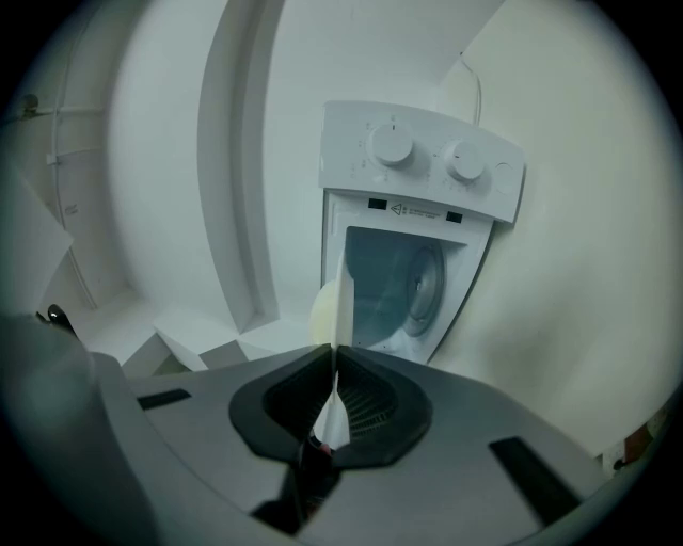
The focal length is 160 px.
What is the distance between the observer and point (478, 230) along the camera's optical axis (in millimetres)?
182

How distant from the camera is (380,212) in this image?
0.20 meters

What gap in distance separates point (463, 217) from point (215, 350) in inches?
39.26

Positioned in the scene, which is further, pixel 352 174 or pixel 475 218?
pixel 475 218

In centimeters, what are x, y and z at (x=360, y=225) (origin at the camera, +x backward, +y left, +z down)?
(-20.6, -2.5, -5.9)

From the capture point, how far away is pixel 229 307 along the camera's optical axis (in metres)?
0.63

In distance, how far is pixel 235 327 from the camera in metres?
0.68

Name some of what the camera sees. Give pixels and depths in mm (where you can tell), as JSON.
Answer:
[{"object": "plate", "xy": [338, 304]}, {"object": "microwave", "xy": [422, 213], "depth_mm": 187}]

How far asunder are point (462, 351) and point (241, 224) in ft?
2.67

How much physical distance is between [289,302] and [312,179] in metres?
0.55

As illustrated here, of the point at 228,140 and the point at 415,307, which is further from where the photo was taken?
the point at 228,140

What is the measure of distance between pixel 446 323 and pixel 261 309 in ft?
2.79

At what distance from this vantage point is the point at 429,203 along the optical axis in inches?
6.50

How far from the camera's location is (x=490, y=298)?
19.1 centimetres

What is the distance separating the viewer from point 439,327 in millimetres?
265

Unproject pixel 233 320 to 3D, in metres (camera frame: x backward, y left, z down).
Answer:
(-0.659, 0.505, 0.237)

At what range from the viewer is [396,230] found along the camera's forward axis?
7.98 inches

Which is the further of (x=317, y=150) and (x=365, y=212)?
(x=317, y=150)
